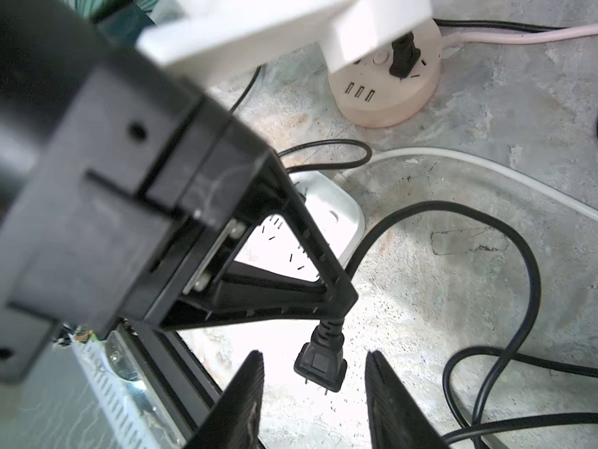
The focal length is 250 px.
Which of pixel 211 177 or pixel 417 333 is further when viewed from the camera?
pixel 417 333

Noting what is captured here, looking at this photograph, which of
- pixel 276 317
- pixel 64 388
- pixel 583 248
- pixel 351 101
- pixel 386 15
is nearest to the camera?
pixel 386 15

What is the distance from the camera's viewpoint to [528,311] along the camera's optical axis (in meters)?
0.18

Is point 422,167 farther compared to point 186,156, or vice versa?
point 422,167

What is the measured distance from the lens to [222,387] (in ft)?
0.88

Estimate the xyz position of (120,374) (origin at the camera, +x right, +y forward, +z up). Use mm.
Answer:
(-217, 320, -170)

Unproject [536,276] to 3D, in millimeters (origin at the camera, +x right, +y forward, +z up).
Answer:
(178, 180, -36)

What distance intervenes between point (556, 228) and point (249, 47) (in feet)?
0.80

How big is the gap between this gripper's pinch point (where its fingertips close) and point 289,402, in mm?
176

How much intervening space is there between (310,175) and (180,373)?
24.8 cm

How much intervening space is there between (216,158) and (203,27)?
36 millimetres

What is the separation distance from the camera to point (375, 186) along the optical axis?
0.813ft

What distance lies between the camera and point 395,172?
0.24 meters

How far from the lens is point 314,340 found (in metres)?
0.12

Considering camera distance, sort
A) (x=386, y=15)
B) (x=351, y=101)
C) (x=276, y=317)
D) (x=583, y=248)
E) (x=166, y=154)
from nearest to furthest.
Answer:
(x=166, y=154), (x=386, y=15), (x=276, y=317), (x=583, y=248), (x=351, y=101)

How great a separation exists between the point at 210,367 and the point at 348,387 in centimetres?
15.0

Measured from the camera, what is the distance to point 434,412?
192 millimetres

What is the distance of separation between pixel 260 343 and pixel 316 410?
0.253ft

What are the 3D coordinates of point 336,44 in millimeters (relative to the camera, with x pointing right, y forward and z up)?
(13, 85, 57)

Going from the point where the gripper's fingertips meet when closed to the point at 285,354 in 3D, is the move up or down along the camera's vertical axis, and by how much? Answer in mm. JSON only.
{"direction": "down", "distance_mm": 68}

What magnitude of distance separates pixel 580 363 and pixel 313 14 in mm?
256

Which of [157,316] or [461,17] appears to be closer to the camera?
[157,316]

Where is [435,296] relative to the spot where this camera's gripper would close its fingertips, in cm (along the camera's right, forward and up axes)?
(11.0, 11.2, -0.7)

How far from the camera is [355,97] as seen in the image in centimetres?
24.6

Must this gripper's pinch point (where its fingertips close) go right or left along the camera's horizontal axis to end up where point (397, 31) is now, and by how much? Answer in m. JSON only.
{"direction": "right", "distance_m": 0.026}

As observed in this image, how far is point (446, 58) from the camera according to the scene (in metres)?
0.25

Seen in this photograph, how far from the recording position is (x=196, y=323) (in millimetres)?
84
